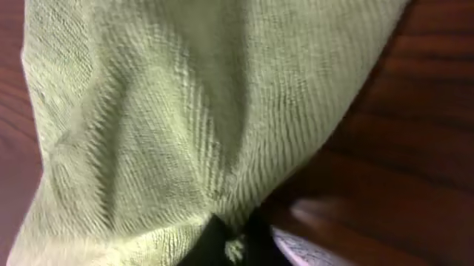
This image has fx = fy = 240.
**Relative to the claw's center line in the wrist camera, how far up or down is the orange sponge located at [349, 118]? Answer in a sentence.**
There isn't an orange sponge in this view.

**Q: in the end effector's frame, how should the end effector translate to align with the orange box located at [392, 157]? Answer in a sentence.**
The camera can't see the orange box from here.

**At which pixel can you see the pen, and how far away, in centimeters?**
I don't see the pen anywhere in the frame.

**How far must I translate sideways so my jaws align with the cloth located at [186, 111]? Answer in a sentence.**
With respect to the gripper tips, the lateral displacement of the cloth located at [186, 111] is 2.0 centimetres to the left.

